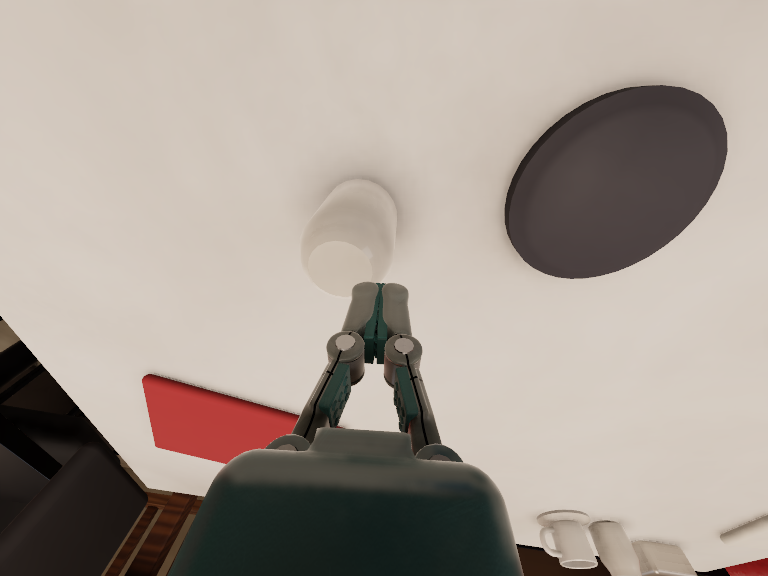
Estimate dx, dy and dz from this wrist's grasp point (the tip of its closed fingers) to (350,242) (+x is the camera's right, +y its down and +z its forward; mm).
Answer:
(-17, -36, 38)

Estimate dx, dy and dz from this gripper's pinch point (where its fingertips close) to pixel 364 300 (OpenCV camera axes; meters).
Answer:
(-0.006, -0.005, -0.008)

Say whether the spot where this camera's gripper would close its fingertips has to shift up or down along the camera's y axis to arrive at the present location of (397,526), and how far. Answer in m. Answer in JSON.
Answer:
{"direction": "down", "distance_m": 0.029}

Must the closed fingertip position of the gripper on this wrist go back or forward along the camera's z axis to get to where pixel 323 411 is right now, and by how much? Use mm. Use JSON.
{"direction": "back", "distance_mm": 43}

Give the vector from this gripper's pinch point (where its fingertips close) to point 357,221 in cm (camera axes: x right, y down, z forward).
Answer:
(-1.4, -4.9, 4.4)

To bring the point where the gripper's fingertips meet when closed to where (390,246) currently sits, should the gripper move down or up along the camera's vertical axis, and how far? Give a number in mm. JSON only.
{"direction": "up", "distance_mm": 37}

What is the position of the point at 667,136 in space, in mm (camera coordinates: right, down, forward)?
(184, -98, 178)

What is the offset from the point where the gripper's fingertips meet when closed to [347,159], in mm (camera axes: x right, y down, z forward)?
(-27, -113, 101)

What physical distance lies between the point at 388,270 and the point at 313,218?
0.191ft

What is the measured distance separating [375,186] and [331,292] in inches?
3.79

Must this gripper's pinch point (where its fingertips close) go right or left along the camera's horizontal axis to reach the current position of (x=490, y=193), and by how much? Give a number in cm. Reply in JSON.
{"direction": "right", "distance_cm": 9.0}

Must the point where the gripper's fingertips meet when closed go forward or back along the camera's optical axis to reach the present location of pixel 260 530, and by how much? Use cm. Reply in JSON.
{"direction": "back", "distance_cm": 7.5}

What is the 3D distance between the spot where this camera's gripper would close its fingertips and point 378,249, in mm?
56

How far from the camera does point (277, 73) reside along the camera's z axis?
192 mm

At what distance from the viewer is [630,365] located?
0.331 meters

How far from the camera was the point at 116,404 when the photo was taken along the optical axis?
0.475 meters

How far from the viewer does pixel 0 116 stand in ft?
0.725

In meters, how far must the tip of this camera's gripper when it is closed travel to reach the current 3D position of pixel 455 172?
0.155

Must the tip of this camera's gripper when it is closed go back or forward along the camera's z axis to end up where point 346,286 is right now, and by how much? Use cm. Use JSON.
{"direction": "forward", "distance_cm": 5.6}

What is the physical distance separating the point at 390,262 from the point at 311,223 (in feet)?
0.182
